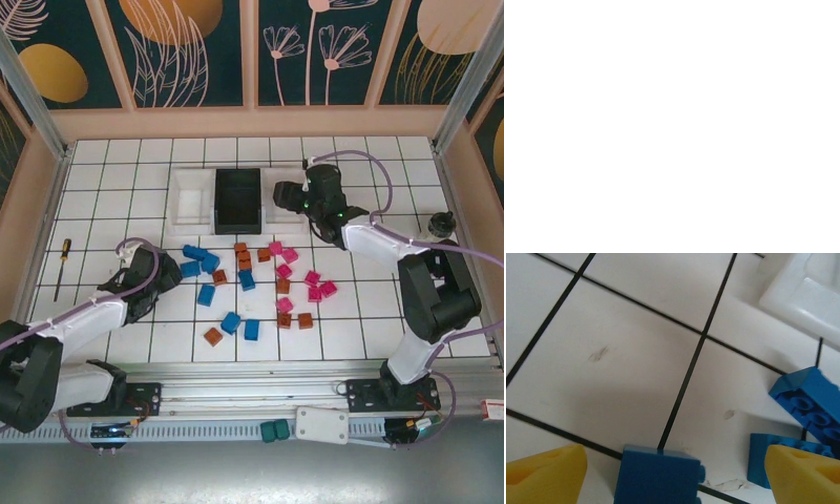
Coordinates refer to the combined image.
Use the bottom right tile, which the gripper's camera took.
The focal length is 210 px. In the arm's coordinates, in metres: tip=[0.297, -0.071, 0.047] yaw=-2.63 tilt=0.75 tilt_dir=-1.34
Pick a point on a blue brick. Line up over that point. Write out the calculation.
Blue brick: at (657, 479)
Going straight down, the gripper lands at: (670, 453)
Offset right in the image ≈ -0.006 m
Offset up in the image ≈ -0.011 m
Image right, in the arm's axes = (cos(yaw), sin(yaw)) = (cos(-2.63), sin(-2.63)) = (-0.872, -0.490)
Image up, in the arm's axes = (-sin(yaw), cos(yaw)) = (0.490, -0.872)
Move = offset right × image right + offset up × image up = -0.006 × (-0.872, -0.490) + (-0.011) × (0.490, -0.872) = (0.000, 0.013) m
Goal = tip + move = (0.297, -0.071) + (0.000, 0.013) = (0.297, -0.058) m
Distance to move = √(0.000² + 0.013²) = 0.013 m
Lined up already (within 0.02 m)? 0.013 < 0.02, so yes
